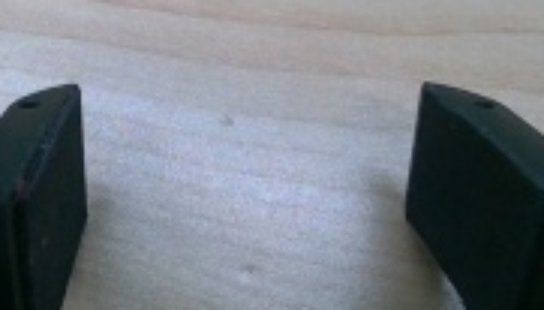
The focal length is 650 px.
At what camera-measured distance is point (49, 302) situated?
0.077 m

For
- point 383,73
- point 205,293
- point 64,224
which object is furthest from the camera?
point 383,73

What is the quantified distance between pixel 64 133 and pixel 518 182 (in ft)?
0.181

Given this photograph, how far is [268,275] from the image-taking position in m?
0.107

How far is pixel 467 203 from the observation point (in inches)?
3.36

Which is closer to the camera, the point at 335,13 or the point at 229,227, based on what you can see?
the point at 229,227

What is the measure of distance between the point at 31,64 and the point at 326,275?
0.065 meters

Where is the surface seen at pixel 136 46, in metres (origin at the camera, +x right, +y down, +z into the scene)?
(-0.026, -0.021, 0.121)

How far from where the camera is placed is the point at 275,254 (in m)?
0.108

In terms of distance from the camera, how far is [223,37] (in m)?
0.124

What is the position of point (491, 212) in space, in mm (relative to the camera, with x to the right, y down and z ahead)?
(25, 7, 81)

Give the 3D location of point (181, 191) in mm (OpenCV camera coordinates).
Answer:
(-16, 6, 111)

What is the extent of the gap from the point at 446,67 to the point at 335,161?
0.099 ft

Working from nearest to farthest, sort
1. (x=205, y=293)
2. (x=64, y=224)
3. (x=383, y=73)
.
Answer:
(x=64, y=224)
(x=205, y=293)
(x=383, y=73)

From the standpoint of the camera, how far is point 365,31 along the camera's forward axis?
12.8 cm

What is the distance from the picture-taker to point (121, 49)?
0.396ft

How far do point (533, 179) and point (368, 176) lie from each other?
44mm

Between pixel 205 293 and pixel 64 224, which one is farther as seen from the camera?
pixel 205 293

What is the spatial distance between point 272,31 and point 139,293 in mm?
55

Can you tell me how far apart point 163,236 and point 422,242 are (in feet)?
0.139

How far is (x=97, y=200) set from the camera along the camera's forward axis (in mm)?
108

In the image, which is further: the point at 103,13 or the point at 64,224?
the point at 103,13

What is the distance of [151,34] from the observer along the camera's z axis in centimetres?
12.3
